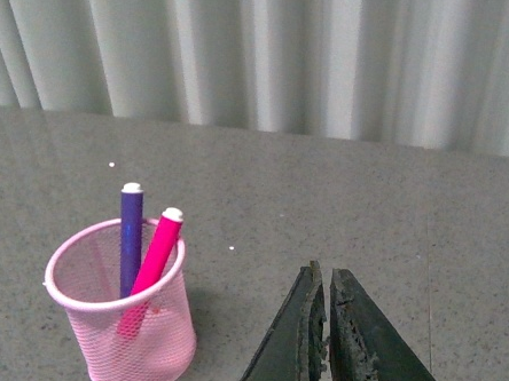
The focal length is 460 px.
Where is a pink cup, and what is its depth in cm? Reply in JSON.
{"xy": [134, 365], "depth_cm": 30.1}
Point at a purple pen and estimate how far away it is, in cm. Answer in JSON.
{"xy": [132, 193], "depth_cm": 31.7}
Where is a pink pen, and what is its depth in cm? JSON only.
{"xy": [162, 244], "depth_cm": 30.4}
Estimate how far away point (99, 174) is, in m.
0.577
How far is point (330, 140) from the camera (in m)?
0.667
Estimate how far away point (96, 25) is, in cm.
65.2
